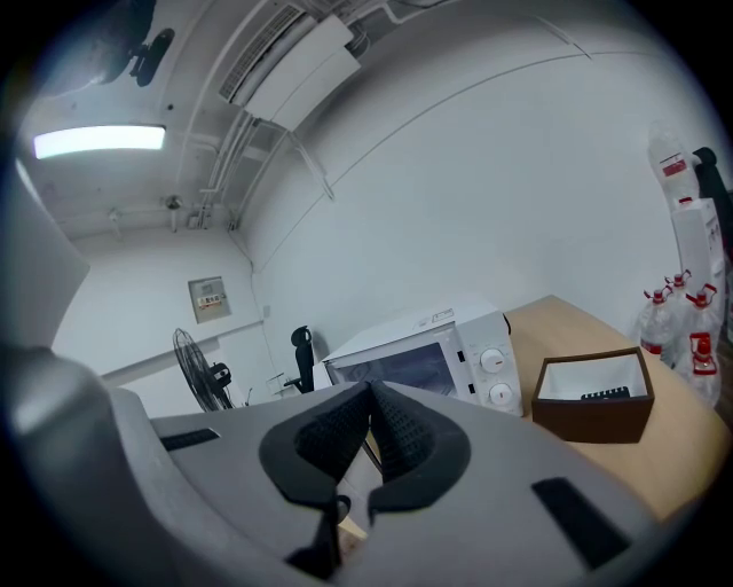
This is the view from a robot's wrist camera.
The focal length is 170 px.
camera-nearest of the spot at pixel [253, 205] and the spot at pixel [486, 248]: the spot at pixel [486, 248]
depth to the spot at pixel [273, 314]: 2.30 m
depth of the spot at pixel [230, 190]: 1.85 m
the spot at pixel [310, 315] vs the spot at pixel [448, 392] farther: the spot at pixel [310, 315]
